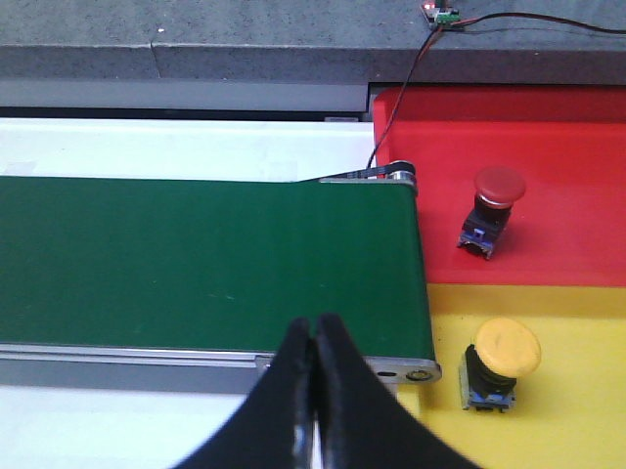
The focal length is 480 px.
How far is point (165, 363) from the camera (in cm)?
30.9
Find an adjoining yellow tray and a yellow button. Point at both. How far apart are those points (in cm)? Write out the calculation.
Adjoining yellow tray: at (565, 422), depth ≈ 33.2 cm
Yellow button: at (507, 346), depth ≈ 29.0 cm
Offset across the image ≈ 8.4 cm
Depth offset = 33.2 - 29.0 = 4.2 cm
Total distance = sqrt(offset across the image^2 + depth offset^2) = sqrt(8.4^2 + 4.2^2) = 9.4 cm
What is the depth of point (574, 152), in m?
0.503
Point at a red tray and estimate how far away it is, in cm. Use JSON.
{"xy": [559, 134], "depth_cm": 52.2}
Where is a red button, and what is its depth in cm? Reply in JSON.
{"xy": [501, 185], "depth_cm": 36.9}
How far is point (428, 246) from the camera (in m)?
0.430
